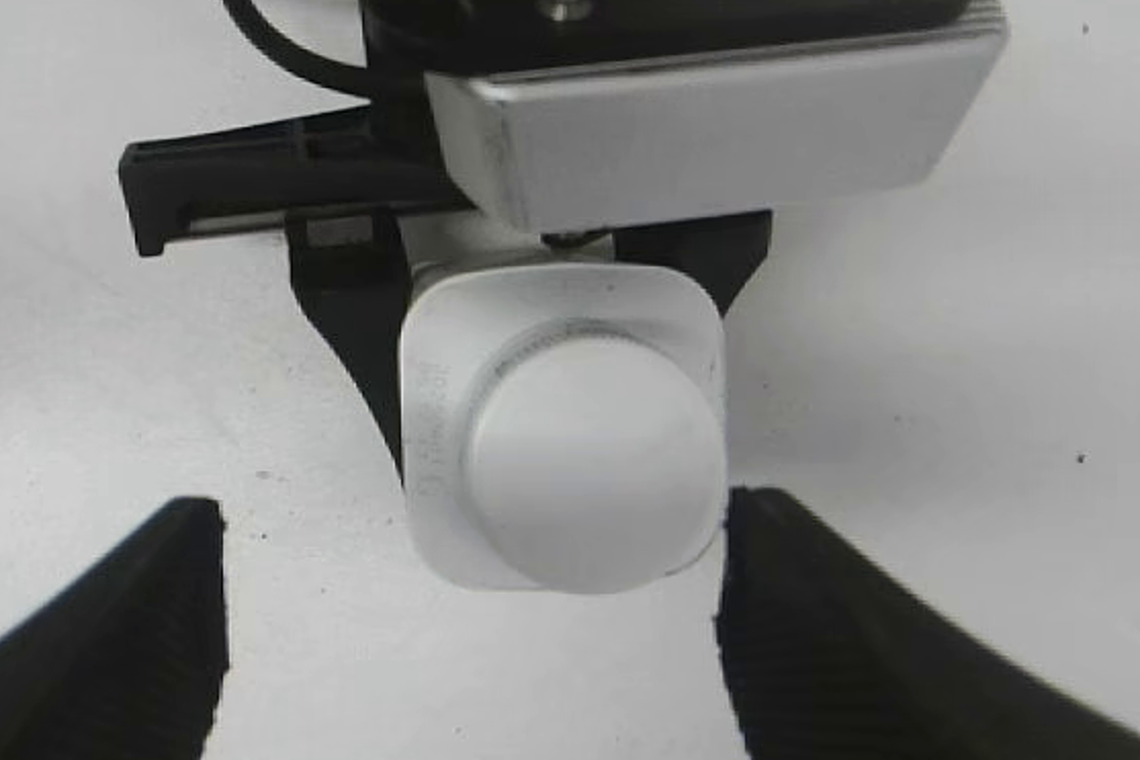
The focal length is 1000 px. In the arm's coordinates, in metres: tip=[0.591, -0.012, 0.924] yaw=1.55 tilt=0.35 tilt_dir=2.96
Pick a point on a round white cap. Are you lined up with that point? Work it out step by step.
Round white cap: pixel (592, 459)
Where the gripper would land: (463, 507)
Offset right in the picture ≈ 0.020 m
Offset up in the picture ≈ 0.007 m
Picture right, in the arm's axes = (cos(yaw), sin(yaw)) = (cos(1.55), sin(1.55)) = (0.021, 1.000)
Picture up, in the arm's axes = (-sin(yaw), cos(yaw)) = (-1.000, 0.021)
Move = offset right × picture right + offset up × picture up = 0.020 × (0.021, 1.000) + 0.007 × (-1.000, 0.021) = (-0.007, 0.020) m
Goal = tip + move = (0.591, -0.012) + (-0.007, 0.020) = (0.584, 0.008) m
Distance to move = √((-0.007)² + 0.020²) = 0.021 m
Lined up (within 0.02 m)? 0.021 ≥ 0.02, so no
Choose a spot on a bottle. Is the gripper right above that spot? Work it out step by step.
Bottle: pixel (436, 418)
Where the gripper would land: (463, 507)
Offset right in the picture ≈ -0.003 m
Offset up in the picture ≈ 0.011 m
Picture right, in the arm's axes = (cos(yaw), sin(yaw)) = (cos(1.55), sin(1.55)) = (0.021, 1.000)
Picture up, in the arm's axes = (-sin(yaw), cos(yaw)) = (-1.000, 0.021)
Move = offset right × picture right + offset up × picture up = -0.003 × (0.021, 1.000) + 0.011 × (-1.000, 0.021) = (-0.011, -0.003) m
Goal = tip + move = (0.591, -0.012) + (-0.011, -0.003) = (0.580, -0.015) m
Distance to move = √((-0.011)² + (-0.003)²) = 0.011 m
Lined up (within 0.02 m)? 0.011 < 0.02, so yes
